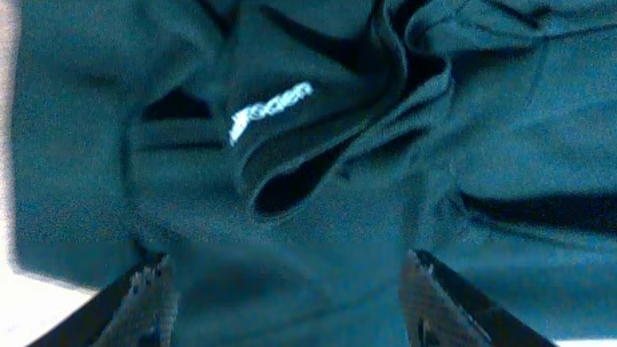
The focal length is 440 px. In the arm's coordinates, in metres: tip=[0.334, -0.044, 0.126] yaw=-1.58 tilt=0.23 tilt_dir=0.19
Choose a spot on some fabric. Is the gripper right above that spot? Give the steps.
Fabric: at (436, 95)
Where the gripper would land: (295, 167)
Gap right in the image ≈ 0.055 m
Gap up in the image ≈ 0.026 m
Image right, in the arm's axes = (cos(yaw), sin(yaw)) = (cos(-1.58), sin(-1.58)) = (-0.009, -1.000)
Image up, in the arm's axes = (-sin(yaw), cos(yaw)) = (1.000, -0.009)
Move = gap right × image right + gap up × image up = 0.055 × (-0.009, -1.000) + 0.026 × (1.000, -0.009) = (0.026, -0.055) m
New position = tip + move = (0.334, -0.044) + (0.026, -0.055) = (0.360, -0.099) m
Length of the move = √(0.026² + (-0.055)²) = 0.061 m
Lined up (within 0.02 m)? 0.061 ≥ 0.02, so no
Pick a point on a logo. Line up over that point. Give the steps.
Logo: at (254, 112)
Where the gripper would land: (295, 167)
Gap right in the image ≈ -0.017 m
Gap up in the image ≈ 0.017 m
Image right, in the arm's axes = (cos(yaw), sin(yaw)) = (cos(-1.58), sin(-1.58)) = (-0.009, -1.000)
Image up, in the arm's axes = (-sin(yaw), cos(yaw)) = (1.000, -0.009)
Move = gap right × image right + gap up × image up = -0.017 × (-0.009, -1.000) + 0.017 × (1.000, -0.009) = (0.017, 0.017) m
New position = tip + move = (0.334, -0.044) + (0.017, 0.017) = (0.351, -0.027) m
Length of the move = √(0.017² + 0.017²) = 0.024 m
Already lined up (within 0.02 m)? 0.024 ≥ 0.02, so no
